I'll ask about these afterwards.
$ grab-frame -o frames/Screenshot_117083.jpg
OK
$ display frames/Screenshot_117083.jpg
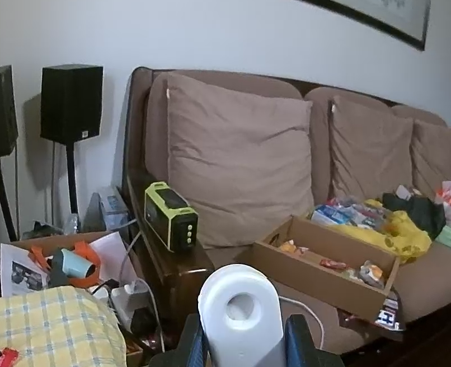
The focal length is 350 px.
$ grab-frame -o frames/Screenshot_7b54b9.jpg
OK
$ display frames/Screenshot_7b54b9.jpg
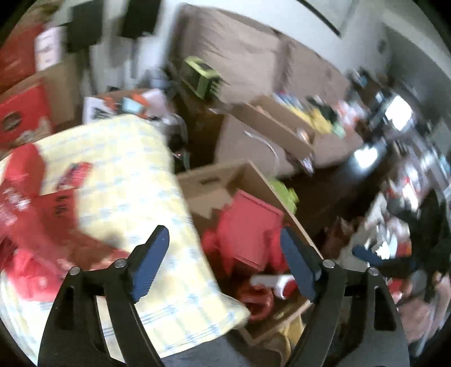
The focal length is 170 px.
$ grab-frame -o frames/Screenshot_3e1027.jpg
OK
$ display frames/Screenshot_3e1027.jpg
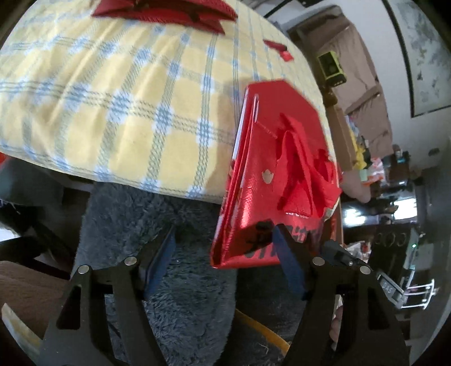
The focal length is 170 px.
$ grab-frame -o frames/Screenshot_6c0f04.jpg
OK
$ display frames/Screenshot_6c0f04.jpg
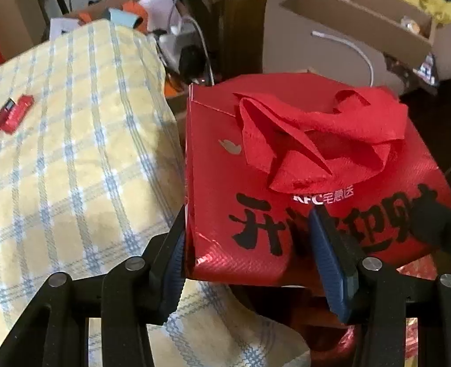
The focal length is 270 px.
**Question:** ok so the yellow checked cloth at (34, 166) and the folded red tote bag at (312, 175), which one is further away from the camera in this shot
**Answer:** yellow checked cloth

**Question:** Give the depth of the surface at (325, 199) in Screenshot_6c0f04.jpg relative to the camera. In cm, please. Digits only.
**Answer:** 13.4

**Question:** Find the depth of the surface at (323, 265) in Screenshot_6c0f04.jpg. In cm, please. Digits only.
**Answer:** 9.2

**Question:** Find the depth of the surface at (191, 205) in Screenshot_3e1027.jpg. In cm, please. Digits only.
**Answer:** 14.0

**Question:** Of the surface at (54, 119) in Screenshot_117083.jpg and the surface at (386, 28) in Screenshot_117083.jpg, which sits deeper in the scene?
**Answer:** surface at (386, 28) in Screenshot_117083.jpg

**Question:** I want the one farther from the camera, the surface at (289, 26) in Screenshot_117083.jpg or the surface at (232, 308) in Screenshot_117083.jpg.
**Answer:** surface at (289, 26) in Screenshot_117083.jpg

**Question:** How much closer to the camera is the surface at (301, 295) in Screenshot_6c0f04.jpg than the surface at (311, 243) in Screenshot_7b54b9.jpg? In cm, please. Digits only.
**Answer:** 10.3

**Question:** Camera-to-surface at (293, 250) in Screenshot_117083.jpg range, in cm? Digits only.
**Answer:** 95.5

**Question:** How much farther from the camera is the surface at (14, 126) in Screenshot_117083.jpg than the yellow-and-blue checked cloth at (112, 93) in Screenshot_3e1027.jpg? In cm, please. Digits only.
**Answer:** 77.3

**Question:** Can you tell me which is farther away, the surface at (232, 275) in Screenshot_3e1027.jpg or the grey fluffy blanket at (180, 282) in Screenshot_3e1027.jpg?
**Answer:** surface at (232, 275) in Screenshot_3e1027.jpg

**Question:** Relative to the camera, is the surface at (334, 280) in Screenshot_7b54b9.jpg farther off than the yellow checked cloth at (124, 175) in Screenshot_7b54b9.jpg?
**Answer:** no

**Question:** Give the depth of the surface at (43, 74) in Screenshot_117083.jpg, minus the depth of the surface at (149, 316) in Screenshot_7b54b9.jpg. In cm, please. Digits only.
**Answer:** 76.4

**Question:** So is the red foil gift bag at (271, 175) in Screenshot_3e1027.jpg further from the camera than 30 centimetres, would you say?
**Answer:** no

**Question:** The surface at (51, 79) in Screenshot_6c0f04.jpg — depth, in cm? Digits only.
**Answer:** 24.2

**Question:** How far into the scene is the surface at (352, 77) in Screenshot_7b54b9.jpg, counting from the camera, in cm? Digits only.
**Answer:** 168.1

